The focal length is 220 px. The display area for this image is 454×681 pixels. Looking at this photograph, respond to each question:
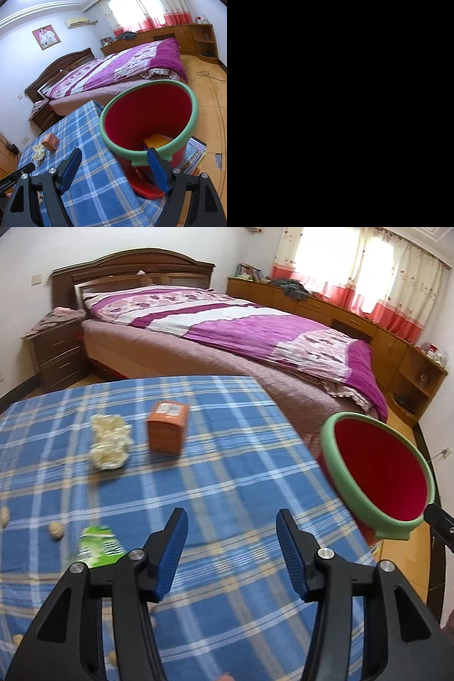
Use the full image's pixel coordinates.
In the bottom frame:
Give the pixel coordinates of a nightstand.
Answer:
(59, 353)

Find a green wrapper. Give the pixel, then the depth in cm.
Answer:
(99, 546), 15.1 cm

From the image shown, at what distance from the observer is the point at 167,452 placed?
260 millimetres

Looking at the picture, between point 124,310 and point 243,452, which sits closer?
point 243,452

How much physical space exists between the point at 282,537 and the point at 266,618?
115mm

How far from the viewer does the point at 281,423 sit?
34.9 centimetres

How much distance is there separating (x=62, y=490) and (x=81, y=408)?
16.5 centimetres

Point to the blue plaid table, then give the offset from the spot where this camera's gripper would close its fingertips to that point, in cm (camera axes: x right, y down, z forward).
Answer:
(202, 478), offset (-3.2, -0.8, 11.7)

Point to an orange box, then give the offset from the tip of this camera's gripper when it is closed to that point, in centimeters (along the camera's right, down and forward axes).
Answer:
[167,431], offset (-7.2, -6.2, 10.7)

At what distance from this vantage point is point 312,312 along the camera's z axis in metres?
2.287

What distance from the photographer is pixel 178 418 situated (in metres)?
0.237

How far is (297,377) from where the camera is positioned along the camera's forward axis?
0.711m

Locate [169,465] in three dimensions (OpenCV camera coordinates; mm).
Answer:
(-70, 13, 253)

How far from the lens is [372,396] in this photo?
59.2cm

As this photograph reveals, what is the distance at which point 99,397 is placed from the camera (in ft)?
1.071

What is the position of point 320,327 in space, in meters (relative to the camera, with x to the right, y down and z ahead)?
(0.811, -1.116, 1.519)

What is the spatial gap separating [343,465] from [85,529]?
308 millimetres

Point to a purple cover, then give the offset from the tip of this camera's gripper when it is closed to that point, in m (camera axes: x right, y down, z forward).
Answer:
(237, 328), offset (0.040, -0.608, 0.731)

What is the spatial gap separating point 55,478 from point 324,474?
36.2 centimetres

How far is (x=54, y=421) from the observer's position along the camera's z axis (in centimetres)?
27.0

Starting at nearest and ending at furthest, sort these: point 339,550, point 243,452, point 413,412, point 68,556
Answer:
point 68,556
point 339,550
point 243,452
point 413,412

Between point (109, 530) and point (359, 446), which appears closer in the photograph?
point (109, 530)
